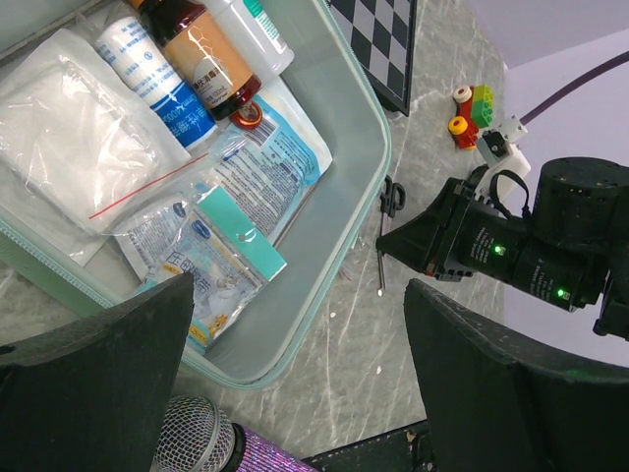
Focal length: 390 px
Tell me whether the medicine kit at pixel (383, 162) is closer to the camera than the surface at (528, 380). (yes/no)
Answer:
no
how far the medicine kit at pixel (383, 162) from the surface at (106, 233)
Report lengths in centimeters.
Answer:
22.1
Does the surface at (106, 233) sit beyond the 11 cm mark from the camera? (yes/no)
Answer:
yes
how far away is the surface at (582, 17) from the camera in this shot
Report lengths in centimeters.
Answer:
71.6
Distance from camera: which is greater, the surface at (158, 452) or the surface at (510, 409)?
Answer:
surface at (158, 452)
